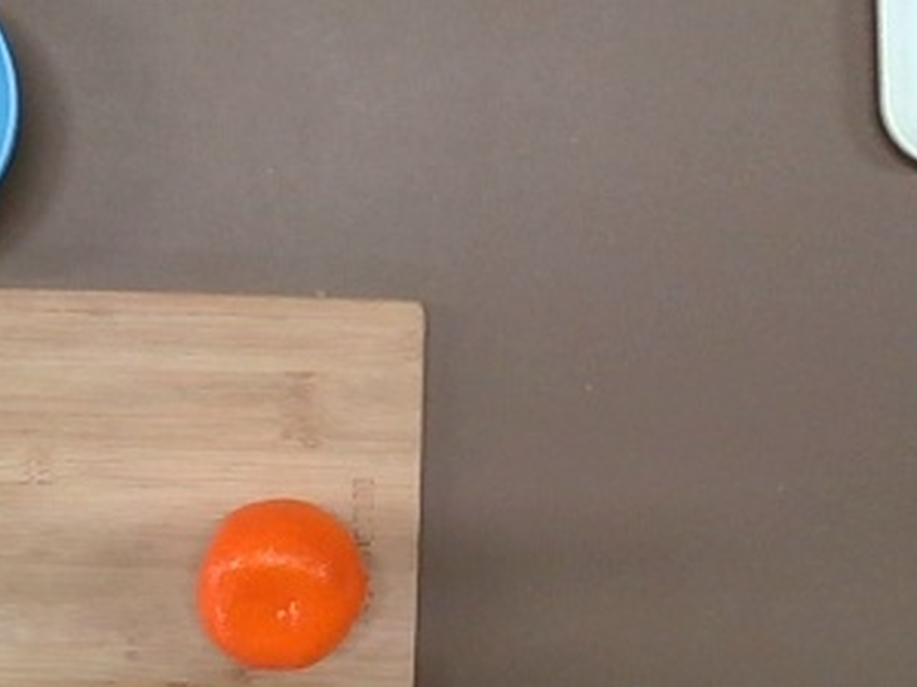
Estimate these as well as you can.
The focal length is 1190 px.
(1) To centre the orange at (283,581), which direction would be counterproductive to pan, right or left?
Solution: right
(2) To centre the wooden cutting board at (105,421) in view, should the wrist camera pan left or right?
Solution: left
